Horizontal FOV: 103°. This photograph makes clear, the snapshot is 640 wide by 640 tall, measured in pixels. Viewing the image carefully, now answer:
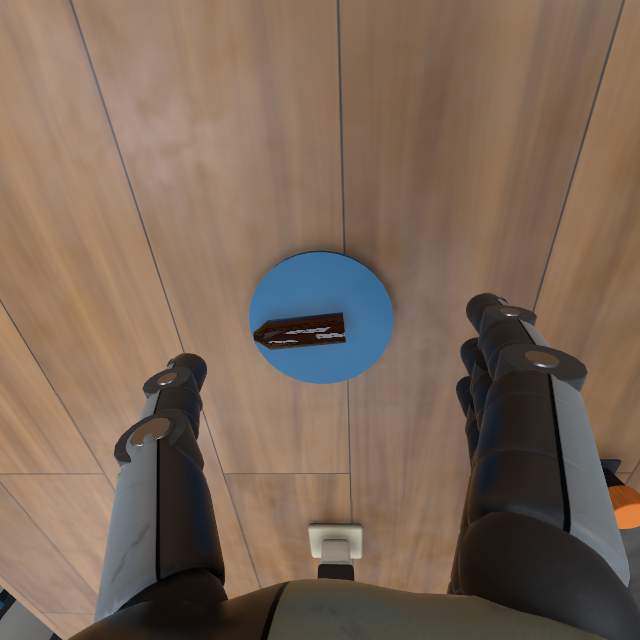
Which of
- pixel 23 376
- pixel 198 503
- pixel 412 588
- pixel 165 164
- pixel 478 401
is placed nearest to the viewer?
pixel 198 503

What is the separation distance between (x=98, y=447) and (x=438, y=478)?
365 millimetres

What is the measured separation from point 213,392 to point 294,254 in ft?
0.492

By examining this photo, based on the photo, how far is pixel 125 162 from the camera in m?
0.164

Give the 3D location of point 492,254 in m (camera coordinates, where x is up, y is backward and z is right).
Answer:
(0.045, -0.176, 0.119)

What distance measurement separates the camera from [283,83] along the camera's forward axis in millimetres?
144

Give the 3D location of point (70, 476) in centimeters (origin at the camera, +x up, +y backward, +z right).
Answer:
(-18.2, -29.6, -29.0)

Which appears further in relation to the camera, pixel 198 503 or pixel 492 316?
pixel 492 316

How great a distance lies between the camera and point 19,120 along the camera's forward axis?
0.157 m

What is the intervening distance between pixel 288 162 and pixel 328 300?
3.63 inches

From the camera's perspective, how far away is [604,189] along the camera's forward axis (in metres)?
0.158

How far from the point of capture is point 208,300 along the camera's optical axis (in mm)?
200

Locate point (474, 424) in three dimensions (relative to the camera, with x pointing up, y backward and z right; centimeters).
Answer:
(-4.5, -10.9, 6.6)

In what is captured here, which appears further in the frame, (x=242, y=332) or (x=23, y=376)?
(x=23, y=376)

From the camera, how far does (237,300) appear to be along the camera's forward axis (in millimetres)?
199

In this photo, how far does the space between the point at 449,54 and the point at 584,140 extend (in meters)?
0.094

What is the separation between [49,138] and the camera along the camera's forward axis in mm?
160

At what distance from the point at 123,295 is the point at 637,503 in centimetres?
45.6

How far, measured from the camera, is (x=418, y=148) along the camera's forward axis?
0.504 ft

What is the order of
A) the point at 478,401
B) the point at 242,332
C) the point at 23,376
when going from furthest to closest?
the point at 23,376
the point at 242,332
the point at 478,401

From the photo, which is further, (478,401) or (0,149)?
(0,149)

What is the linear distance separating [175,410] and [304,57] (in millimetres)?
188

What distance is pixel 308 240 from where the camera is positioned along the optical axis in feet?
0.584
